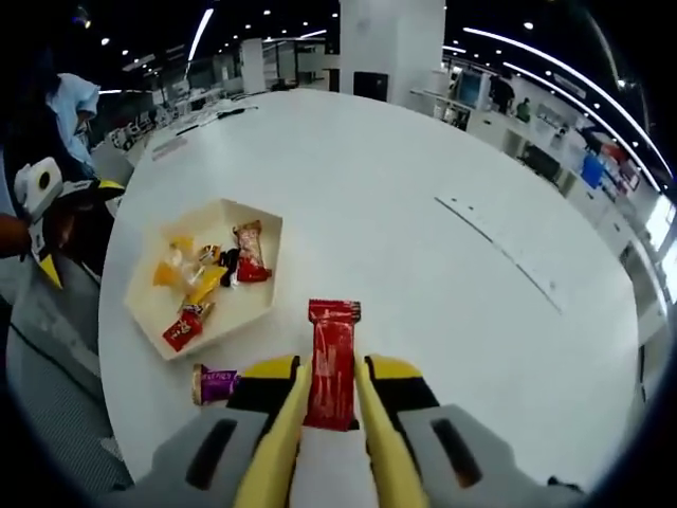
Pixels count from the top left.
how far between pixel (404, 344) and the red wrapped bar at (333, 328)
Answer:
0.087 m
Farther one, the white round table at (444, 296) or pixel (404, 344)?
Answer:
the white round table at (444, 296)
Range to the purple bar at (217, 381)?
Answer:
0.146 m
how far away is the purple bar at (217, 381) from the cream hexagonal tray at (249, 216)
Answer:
0.199 m
